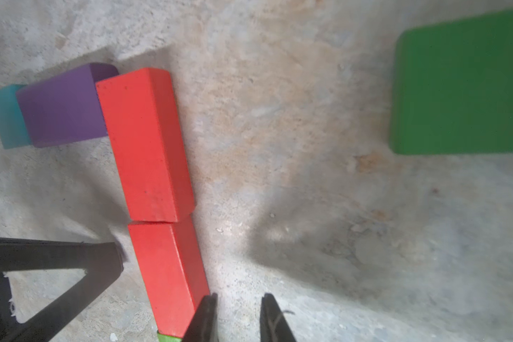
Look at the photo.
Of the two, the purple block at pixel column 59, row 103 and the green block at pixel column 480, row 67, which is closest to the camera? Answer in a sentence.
Measured from the camera, the closer of the purple block at pixel column 59, row 103 and the green block at pixel column 480, row 67 is the green block.
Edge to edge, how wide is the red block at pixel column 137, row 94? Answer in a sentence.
The real-world width of the red block at pixel column 137, row 94 is close to 1.2 inches.
